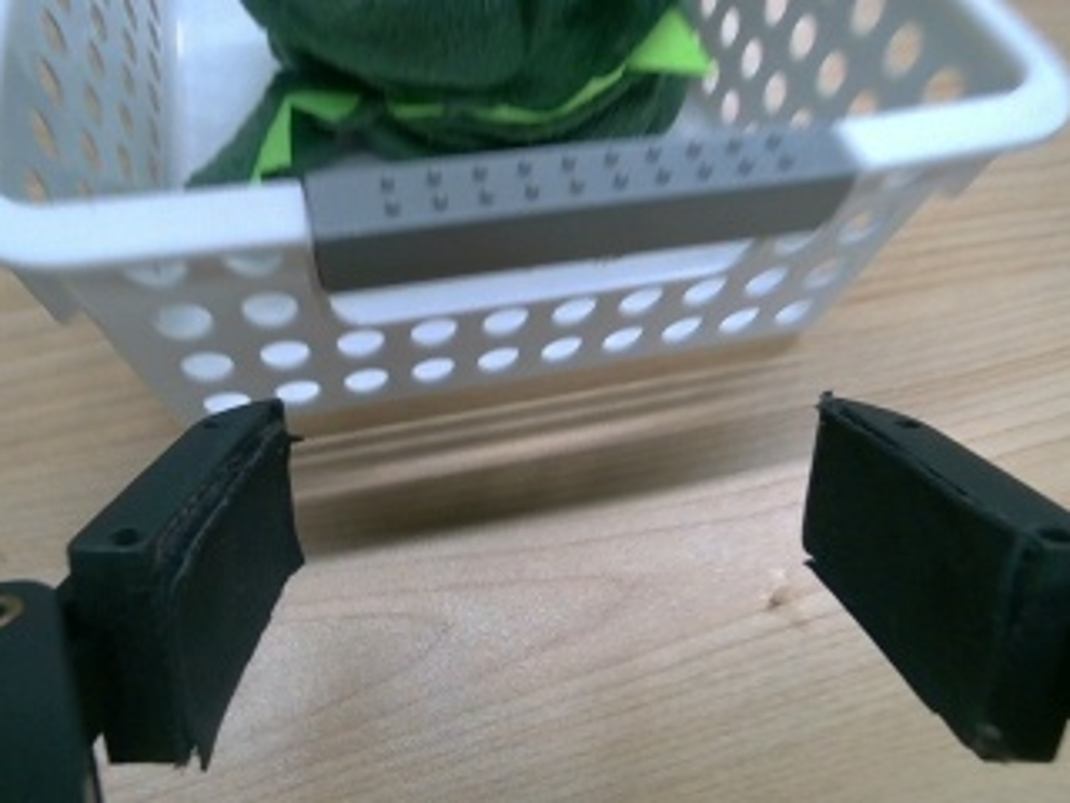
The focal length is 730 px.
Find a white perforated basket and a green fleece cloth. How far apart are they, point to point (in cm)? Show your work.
White perforated basket: pixel (101, 88), depth ≈ 15.7 cm
Green fleece cloth: pixel (419, 75), depth ≈ 14.9 cm
Offset across the image ≈ 7.0 cm
Depth offset = 15.7 - 14.9 = 0.8 cm
Straight-line distance = √(offset across the image² + depth offset²) = √(7.0² + 0.8²) = 7.0 cm
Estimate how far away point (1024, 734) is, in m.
0.069
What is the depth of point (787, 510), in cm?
16.1
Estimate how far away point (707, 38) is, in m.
0.209
